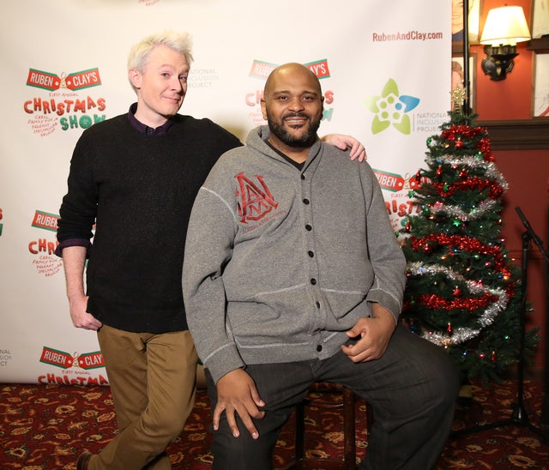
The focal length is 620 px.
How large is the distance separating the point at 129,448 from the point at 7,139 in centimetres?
244

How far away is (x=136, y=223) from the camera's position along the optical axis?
2.17 meters

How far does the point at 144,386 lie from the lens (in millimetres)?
2344

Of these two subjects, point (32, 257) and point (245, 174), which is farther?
point (32, 257)

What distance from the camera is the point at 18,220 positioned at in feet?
12.8

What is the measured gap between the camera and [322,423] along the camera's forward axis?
10.8 feet

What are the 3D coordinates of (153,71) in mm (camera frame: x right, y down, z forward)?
(-430, -579, 2188)

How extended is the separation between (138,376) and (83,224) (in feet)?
2.00

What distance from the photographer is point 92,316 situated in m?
2.25

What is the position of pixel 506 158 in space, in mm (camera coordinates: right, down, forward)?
(1453, -481, 3869)

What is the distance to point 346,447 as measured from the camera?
2.24 m

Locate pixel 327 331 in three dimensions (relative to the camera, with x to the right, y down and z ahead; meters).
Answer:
(0.17, 0.32, 2.03)

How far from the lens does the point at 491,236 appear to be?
313 cm

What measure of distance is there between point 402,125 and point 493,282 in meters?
1.03

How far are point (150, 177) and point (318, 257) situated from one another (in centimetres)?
66

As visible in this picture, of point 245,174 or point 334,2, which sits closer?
point 245,174

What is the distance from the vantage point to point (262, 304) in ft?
6.60

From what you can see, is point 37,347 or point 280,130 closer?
point 280,130

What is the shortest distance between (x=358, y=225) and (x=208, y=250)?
0.53m

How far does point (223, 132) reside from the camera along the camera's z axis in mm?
2422

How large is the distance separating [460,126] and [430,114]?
0.38 meters
